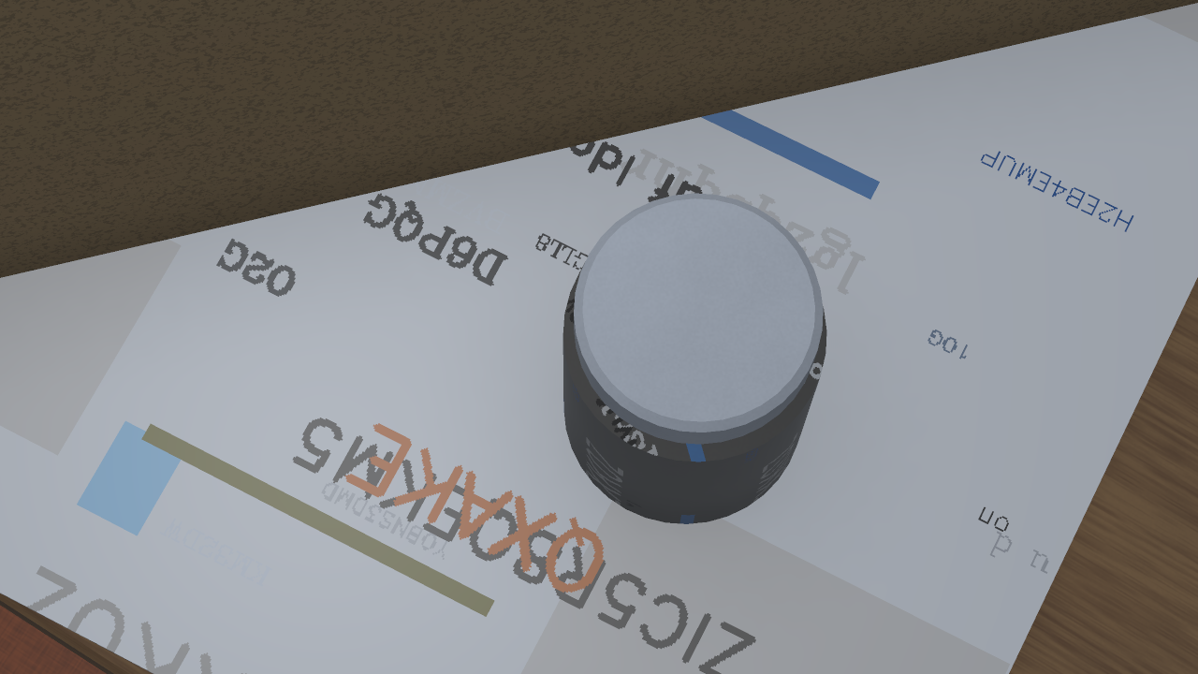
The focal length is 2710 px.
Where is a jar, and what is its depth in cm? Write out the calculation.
Location: (691, 357)
Endpoints: (563, 358), (824, 358)
Apparent size = 824 − 563 = 261 px
Physical size ≈ 6.1 cm
Depth = focal length × physical size / apparent size = 2710 × 6.1 / 261 = 63.3 cm
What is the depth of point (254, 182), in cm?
69.4
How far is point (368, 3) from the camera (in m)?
0.606
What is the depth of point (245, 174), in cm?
68.8
